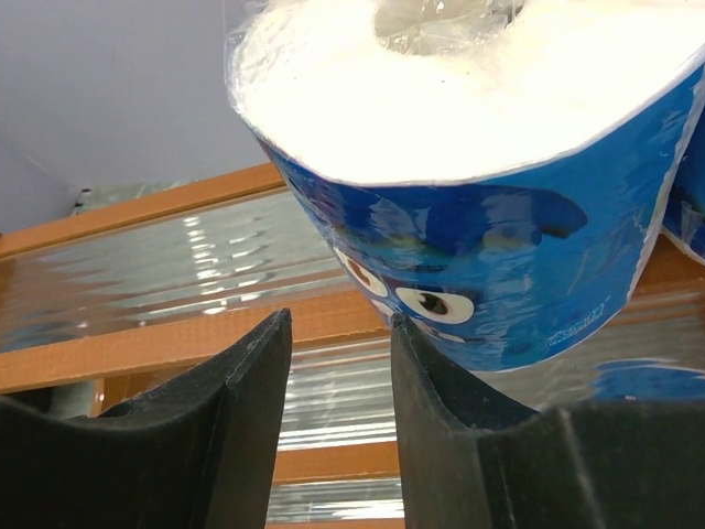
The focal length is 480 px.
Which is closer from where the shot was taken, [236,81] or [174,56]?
[236,81]

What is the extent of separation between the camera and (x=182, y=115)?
59.7 centimetres

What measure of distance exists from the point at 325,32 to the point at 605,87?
6.7 centimetres

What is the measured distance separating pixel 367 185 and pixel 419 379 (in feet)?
0.126

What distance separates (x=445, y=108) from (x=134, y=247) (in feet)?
0.716

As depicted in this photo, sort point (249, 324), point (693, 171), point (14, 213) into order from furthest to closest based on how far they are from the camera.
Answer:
point (14, 213) → point (249, 324) → point (693, 171)

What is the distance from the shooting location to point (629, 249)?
0.399ft

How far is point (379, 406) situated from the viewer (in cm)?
46.7

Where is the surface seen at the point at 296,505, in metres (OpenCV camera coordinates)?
(-0.053, 0.230, 0.455)

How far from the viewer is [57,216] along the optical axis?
2.669 ft

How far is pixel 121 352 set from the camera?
9.04 inches

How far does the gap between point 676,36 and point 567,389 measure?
395 millimetres

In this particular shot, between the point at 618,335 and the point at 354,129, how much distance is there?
0.415 m

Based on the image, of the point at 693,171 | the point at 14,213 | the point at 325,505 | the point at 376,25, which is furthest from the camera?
the point at 14,213

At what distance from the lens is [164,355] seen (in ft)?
0.727

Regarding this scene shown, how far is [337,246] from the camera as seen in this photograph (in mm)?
130

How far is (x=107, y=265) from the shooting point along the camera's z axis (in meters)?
0.264

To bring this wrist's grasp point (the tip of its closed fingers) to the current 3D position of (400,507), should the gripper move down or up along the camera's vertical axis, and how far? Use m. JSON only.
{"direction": "down", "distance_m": 0.199}

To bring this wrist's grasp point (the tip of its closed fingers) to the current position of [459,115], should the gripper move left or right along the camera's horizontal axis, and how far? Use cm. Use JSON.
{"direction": "right", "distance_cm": 2.5}

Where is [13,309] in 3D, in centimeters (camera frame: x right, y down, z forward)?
(-19.5, 2.6, 27.4)

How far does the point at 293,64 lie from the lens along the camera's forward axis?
11.6 cm

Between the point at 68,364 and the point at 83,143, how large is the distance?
57.1cm

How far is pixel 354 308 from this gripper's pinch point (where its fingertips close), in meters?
0.050

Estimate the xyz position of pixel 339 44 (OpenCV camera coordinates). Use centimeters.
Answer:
(-0.3, -5.3, 11.4)

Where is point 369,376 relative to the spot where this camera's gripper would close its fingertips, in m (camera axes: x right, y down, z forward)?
(0.022, 0.095, 0.335)

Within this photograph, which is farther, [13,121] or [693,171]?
[13,121]

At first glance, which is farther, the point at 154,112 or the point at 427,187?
the point at 154,112
